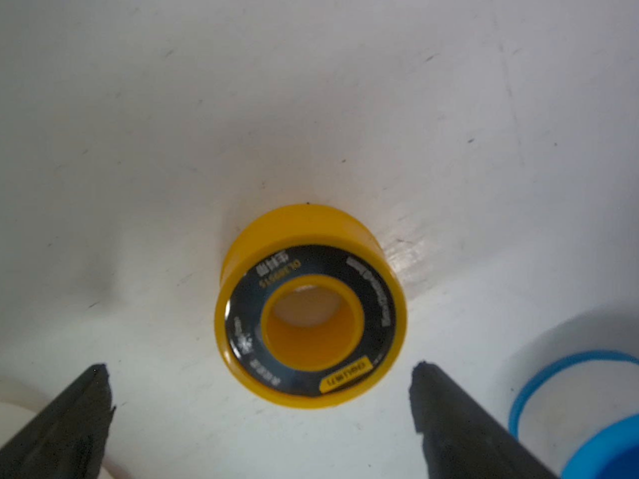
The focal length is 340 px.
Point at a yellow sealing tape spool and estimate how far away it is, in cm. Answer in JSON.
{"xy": [312, 309], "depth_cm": 10.8}
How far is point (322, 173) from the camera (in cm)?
10.0
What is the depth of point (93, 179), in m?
0.101
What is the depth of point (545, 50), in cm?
8.9
